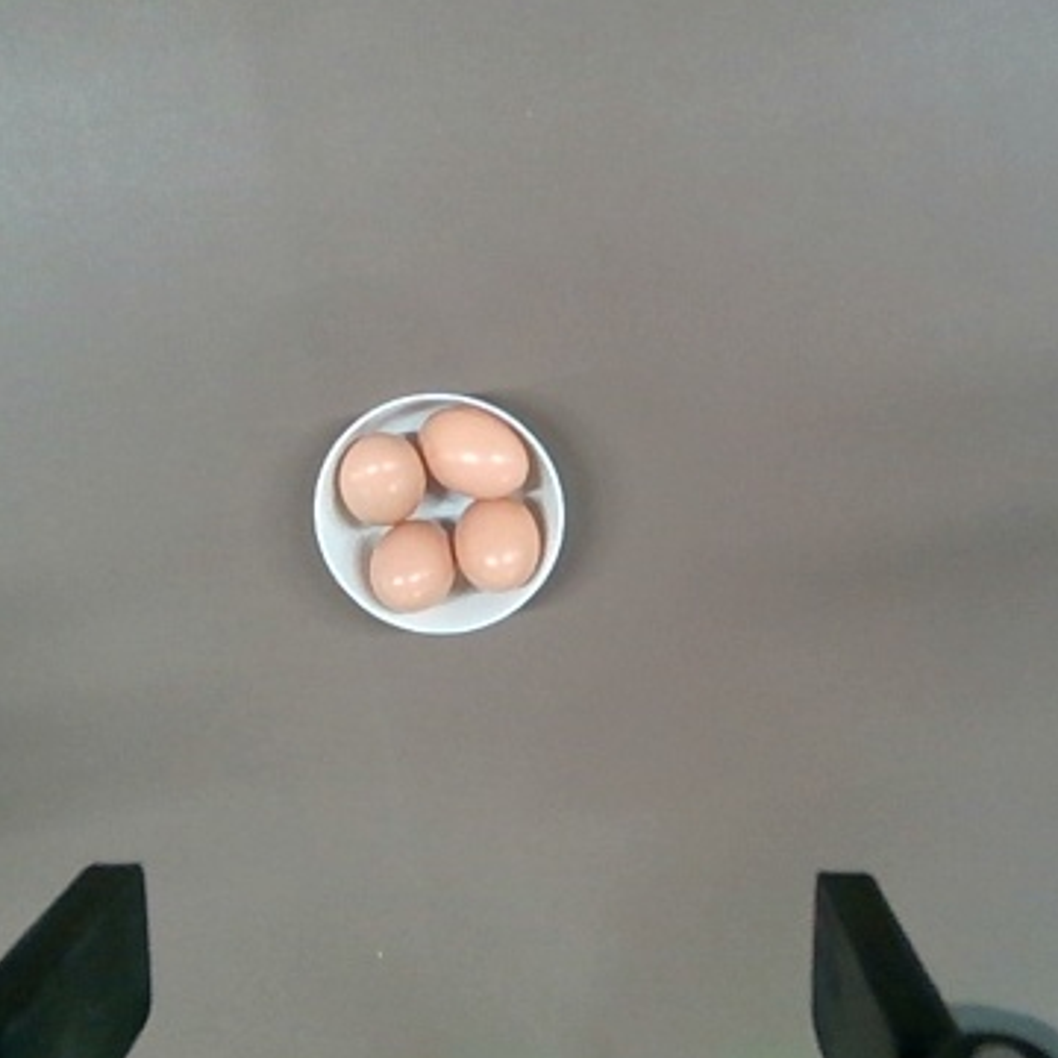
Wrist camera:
the orange-brown egg at x=495, y=536 - width (meters) ... 0.04
the bowl at x=345, y=539 z-depth (meters) ... 0.56
